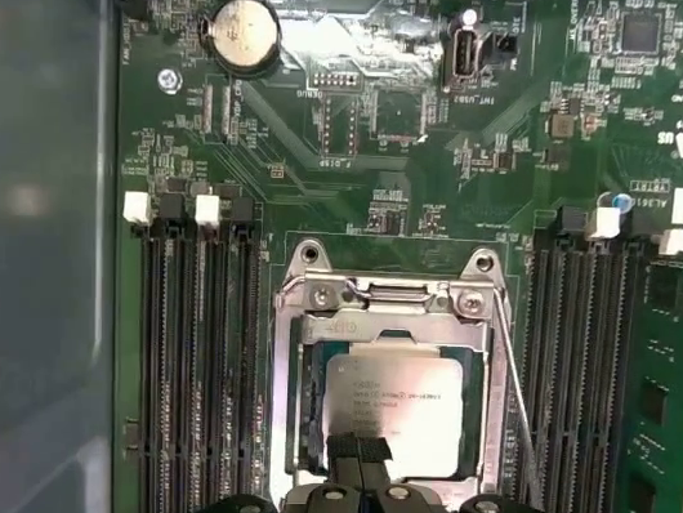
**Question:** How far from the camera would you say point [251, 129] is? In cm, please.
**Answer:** approximately 16.1 cm

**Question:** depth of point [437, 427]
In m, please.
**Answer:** approximately 0.161 m

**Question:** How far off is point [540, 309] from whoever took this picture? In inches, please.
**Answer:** approximately 6.5 in

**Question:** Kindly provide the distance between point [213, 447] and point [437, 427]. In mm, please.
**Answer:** approximately 74 mm

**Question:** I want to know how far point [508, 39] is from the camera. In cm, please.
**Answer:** approximately 15.2 cm

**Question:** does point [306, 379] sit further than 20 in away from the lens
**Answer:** no

